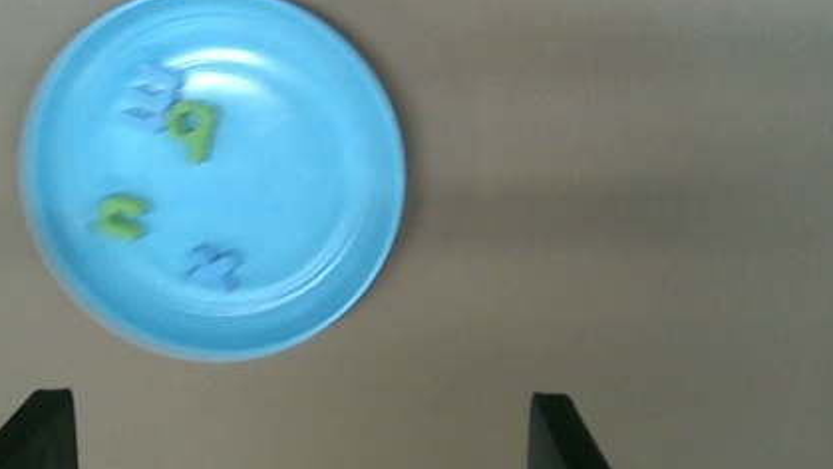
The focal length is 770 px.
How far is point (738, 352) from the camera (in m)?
0.436
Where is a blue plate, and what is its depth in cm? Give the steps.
Position in the image: (213, 165)
Opposite edges: (20, 172), (404, 172)
Size in the image = 404 - 20 = 384 px
True size: about 20.1 cm
Distance = focal length * true size / size in the image = 770 * 20.1 / 384 = 40.3 cm
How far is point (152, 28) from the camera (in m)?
0.406
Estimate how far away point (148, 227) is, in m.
0.432
